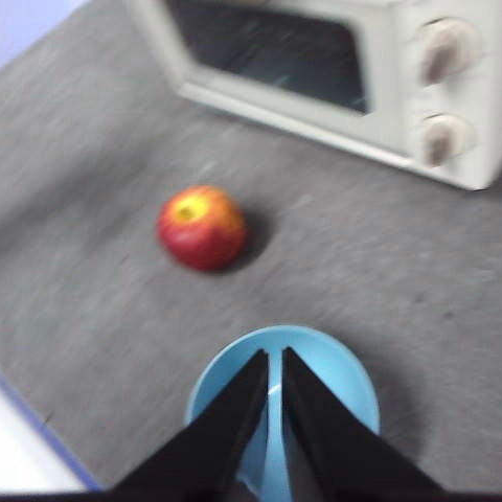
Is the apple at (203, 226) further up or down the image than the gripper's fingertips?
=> up
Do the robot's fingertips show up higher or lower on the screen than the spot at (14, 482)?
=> higher
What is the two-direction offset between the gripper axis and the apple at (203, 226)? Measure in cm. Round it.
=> 6 to the left and 5 down
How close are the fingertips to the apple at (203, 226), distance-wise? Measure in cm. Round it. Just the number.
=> 28
